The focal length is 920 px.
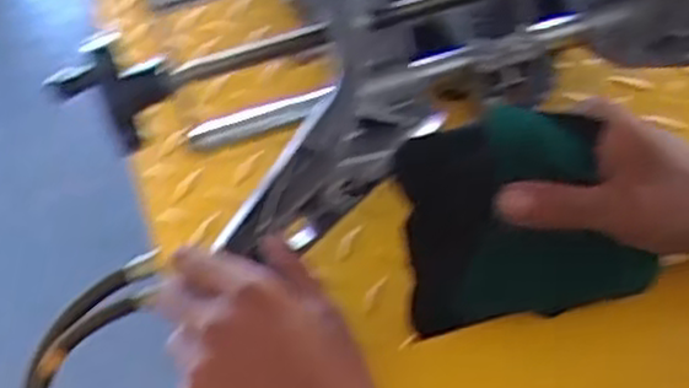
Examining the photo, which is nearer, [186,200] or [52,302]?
[186,200]

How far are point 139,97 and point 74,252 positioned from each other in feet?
4.675

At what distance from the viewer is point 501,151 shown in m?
0.487

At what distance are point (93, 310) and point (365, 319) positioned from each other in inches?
12.01

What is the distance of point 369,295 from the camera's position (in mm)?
548

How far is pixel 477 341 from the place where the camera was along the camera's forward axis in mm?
513

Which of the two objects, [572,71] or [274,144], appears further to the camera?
[572,71]

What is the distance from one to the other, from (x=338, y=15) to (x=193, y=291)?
0.681 feet

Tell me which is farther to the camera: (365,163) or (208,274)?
(365,163)

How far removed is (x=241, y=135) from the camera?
1.911 ft

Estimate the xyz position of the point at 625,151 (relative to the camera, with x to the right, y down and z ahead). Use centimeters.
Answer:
(14.5, -2.2, 48.3)

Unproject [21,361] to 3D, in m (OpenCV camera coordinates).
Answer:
(-0.701, 0.364, 1.962)

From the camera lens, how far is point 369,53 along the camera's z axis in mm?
612

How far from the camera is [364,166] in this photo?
21.84 inches

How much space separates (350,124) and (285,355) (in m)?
0.174

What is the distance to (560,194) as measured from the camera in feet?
1.571

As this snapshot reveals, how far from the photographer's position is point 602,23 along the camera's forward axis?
649 mm

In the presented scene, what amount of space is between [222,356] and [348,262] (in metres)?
0.150

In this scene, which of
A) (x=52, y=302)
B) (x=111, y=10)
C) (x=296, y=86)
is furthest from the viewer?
(x=52, y=302)

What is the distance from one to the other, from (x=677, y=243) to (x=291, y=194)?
21.3cm

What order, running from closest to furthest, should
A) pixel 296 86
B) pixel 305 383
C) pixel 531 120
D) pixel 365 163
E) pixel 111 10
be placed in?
pixel 305 383
pixel 531 120
pixel 365 163
pixel 296 86
pixel 111 10

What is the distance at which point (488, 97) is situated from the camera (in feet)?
2.036

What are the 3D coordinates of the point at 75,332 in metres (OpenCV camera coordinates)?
(-0.223, 0.114, 0.751)
